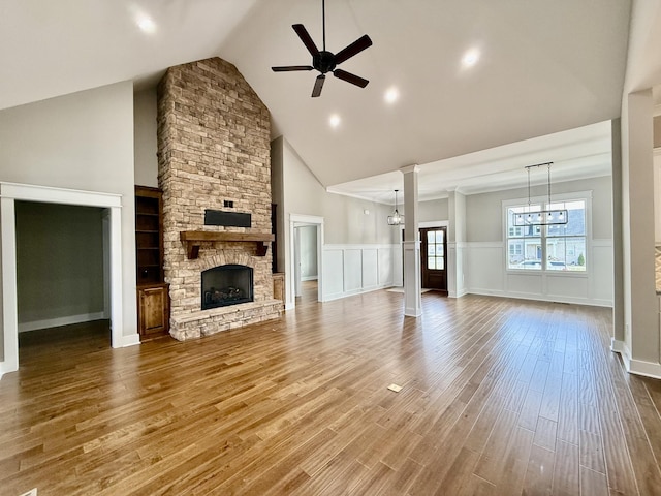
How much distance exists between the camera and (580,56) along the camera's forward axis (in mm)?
3115

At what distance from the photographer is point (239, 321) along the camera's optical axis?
504 cm

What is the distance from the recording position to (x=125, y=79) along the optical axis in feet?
13.3

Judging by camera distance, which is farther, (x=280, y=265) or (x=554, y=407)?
(x=280, y=265)

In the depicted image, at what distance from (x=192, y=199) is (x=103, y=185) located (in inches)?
47.1

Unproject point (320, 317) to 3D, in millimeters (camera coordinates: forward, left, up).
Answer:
(5605, 200, -1419)

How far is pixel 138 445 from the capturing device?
1987 millimetres

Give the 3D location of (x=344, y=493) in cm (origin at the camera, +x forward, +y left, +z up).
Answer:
(157, -8, -140)

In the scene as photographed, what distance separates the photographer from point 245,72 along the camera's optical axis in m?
5.30

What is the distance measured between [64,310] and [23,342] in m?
0.99

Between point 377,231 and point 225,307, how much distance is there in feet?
18.9

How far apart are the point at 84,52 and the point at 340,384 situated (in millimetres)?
4447

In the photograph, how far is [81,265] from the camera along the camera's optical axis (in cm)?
519

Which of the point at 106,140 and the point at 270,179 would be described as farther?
the point at 270,179

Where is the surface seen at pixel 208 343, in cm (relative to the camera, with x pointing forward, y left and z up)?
(418, 186, -145)

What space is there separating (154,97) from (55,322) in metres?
4.47

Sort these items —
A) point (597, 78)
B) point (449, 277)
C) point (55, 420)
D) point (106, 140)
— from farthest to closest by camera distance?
point (449, 277)
point (106, 140)
point (597, 78)
point (55, 420)

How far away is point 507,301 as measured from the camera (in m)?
6.99

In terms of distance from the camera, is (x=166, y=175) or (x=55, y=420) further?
(x=166, y=175)

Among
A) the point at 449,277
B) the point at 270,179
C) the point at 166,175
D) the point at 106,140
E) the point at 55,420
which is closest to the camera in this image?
the point at 55,420

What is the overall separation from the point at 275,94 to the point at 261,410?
5.34 metres

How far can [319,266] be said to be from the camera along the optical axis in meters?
7.27

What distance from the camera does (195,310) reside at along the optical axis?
4.79m
